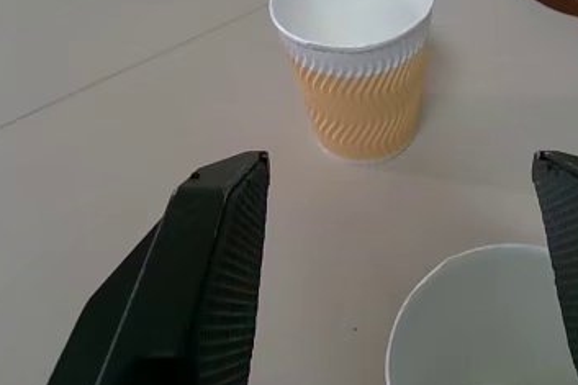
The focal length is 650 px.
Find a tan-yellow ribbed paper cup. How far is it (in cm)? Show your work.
Location: (351, 12)
Edge pixels: (284, 45), (424, 61)
Size in pixels = √((424 − 284)² + (61 − 45)²) = 141 px
True size ≈ 6.3 cm
Depth = focal length × true size ÷ size in pixels = 650 × 6.3 ÷ 141 = 29.0 cm
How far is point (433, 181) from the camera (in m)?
0.321
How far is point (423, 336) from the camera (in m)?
0.192
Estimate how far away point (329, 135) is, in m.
0.310
